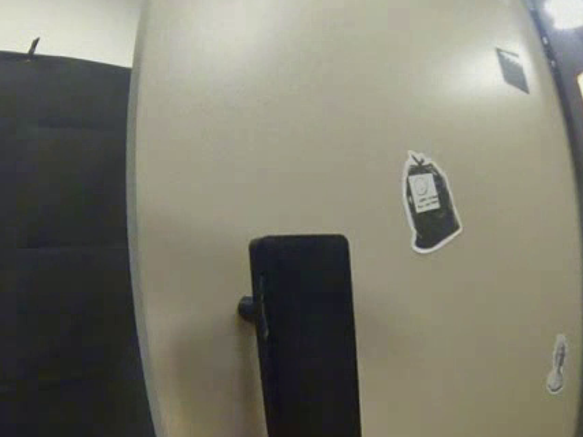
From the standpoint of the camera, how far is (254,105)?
0.495 feet

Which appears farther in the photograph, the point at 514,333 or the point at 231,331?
the point at 514,333

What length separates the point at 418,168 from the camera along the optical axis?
0.194 m

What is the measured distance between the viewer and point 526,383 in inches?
9.31

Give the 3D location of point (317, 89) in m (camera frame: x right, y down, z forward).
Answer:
(0.009, -0.059, 0.168)

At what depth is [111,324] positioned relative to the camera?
104.9 centimetres

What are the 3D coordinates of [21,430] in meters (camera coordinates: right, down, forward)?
(-0.729, 0.567, 0.854)

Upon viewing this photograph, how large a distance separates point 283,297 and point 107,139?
1.233 metres

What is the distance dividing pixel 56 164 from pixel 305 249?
4.041 feet

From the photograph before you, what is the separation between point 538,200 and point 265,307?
9.67 inches

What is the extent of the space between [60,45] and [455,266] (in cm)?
141.9

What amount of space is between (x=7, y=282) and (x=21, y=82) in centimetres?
70.5

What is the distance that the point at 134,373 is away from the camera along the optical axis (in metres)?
1.041

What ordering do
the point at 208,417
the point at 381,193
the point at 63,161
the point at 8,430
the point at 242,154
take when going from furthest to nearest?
the point at 63,161, the point at 8,430, the point at 381,193, the point at 242,154, the point at 208,417

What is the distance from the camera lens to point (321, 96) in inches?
6.63

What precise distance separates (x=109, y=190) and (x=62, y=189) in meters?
0.144

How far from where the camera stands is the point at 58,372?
92.2 cm

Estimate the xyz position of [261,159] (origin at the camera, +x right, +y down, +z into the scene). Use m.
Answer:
(-0.010, -0.023, 0.148)

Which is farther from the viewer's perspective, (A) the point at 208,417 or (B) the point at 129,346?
(B) the point at 129,346

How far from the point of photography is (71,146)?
1148mm

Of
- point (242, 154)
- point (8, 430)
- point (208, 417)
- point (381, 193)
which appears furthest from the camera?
point (8, 430)

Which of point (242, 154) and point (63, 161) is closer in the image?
point (242, 154)

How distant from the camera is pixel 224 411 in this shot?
0.119 meters
